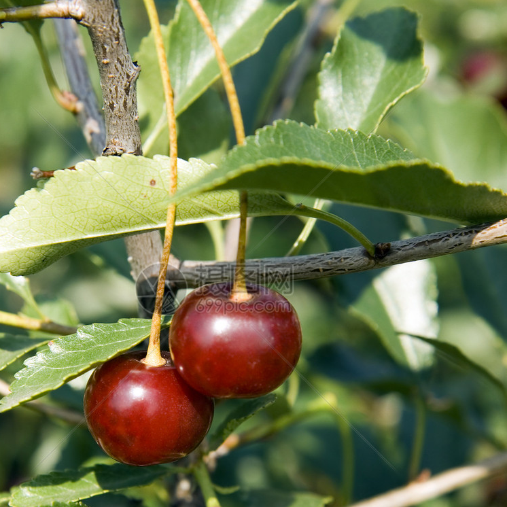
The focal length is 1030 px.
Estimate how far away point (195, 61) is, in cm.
20.0
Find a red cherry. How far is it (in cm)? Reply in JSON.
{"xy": [234, 341], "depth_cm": 15.6}
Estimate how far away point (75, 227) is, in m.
0.16
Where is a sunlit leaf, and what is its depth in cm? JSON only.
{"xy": [104, 211], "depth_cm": 15.7}
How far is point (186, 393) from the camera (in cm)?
16.5
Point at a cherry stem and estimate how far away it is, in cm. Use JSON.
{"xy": [174, 153], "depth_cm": 15.4}
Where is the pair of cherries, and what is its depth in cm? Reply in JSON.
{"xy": [194, 373], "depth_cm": 16.0}
